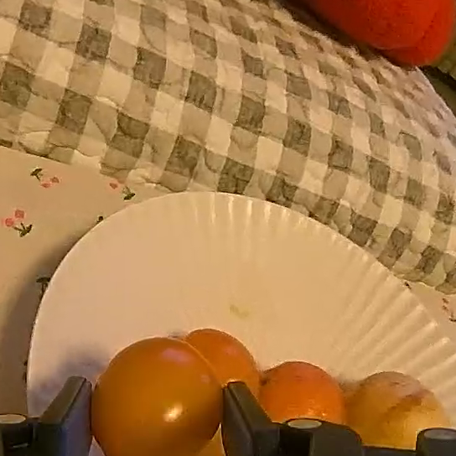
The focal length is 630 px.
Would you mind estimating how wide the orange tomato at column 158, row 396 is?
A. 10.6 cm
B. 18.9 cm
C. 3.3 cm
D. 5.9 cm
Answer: C. 3.3 cm
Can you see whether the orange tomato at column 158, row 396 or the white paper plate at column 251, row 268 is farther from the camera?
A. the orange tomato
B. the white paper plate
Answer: B. the white paper plate
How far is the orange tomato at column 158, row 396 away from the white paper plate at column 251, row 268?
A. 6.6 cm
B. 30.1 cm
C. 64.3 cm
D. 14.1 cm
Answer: D. 14.1 cm
